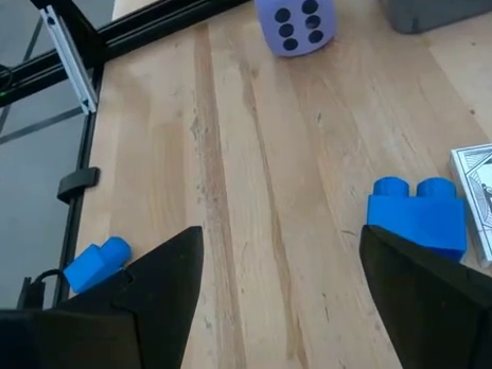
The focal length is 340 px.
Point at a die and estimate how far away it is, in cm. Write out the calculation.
Position in the image: (296, 9)
Edge pixels: (260, 21), (336, 21)
Span in the image = 336 - 260 = 76 px
True span: about 8.4 cm
Distance from the camera = focal length * true span / span in the image = 340 * 8.4 / 76 = 37.6 cm
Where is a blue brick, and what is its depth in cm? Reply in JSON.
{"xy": [423, 216], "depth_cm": 24.1}
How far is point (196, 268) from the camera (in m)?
0.096
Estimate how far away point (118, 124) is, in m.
0.464
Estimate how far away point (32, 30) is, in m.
2.718
